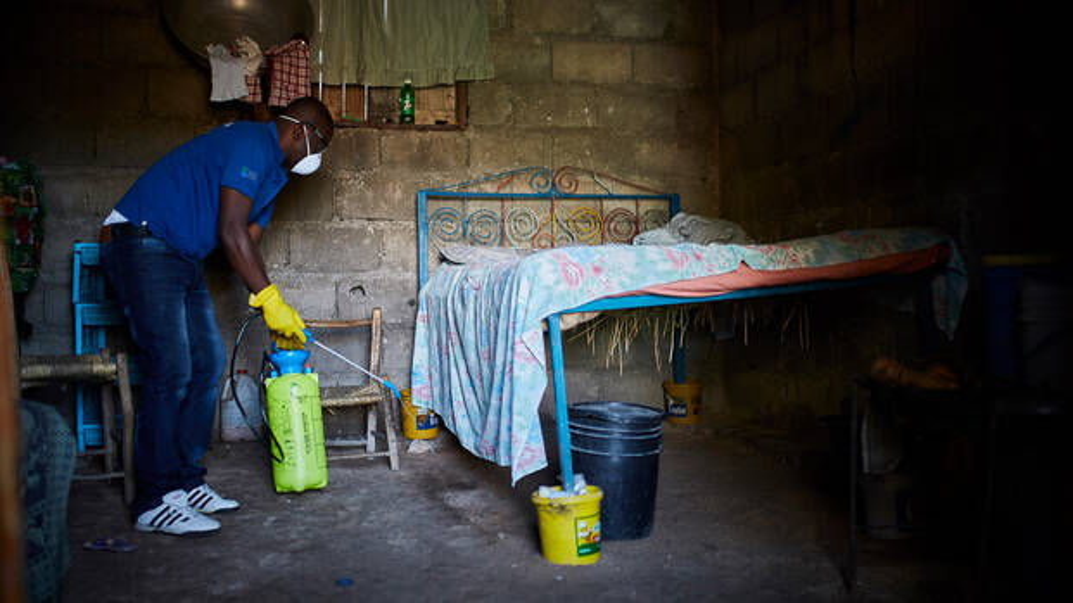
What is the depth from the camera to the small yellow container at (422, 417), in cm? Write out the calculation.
Edge pixels: (409, 388), (409, 440)
True size across the line of sight ≈ 28.3 cm
Size in pixels = 440 - 388 = 52 px
Focal length ≈ 690 px
Distance from the camera = focal length · true size / size in pixels = 690 · 28.3 / 52 = 375.5 cm
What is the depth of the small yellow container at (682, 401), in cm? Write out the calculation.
Edge pixels: (688, 379), (688, 423)
True size across the line of sight ≈ 27.0 cm
Size in pixels = 423 - 379 = 44 px
Distance from the camera = focal length · true size / size in pixels = 690 · 27.0 / 44 = 423.4 cm
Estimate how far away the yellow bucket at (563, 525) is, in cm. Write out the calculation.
Edge pixels: (559, 485), (559, 565)
True size across the line of sight ≈ 23.8 cm
Size in pixels = 565 - 485 = 80 px
Distance from the camera = focal length · true size / size in pixels = 690 · 23.8 / 80 = 205.3 cm
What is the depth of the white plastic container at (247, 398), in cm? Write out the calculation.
Edge pixels: (240, 368), (240, 441)
True size across the line of sight ≈ 40.2 cm
Size in pixels = 441 - 368 = 73 px
Distance from the camera = focal length · true size / size in pixels = 690 · 40.2 / 73 = 380.0 cm
